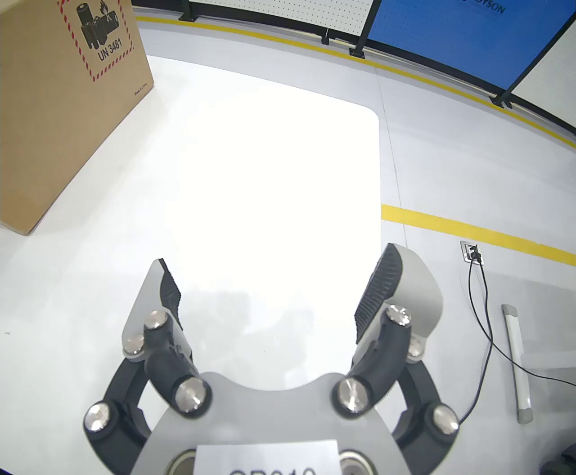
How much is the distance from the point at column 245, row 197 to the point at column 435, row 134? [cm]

181.3 cm

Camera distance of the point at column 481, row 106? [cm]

178.4 cm

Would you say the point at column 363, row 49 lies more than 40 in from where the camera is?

yep

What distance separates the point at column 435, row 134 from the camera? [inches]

58.2 in

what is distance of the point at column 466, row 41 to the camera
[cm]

160.6 cm

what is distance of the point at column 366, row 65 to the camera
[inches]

69.9 in

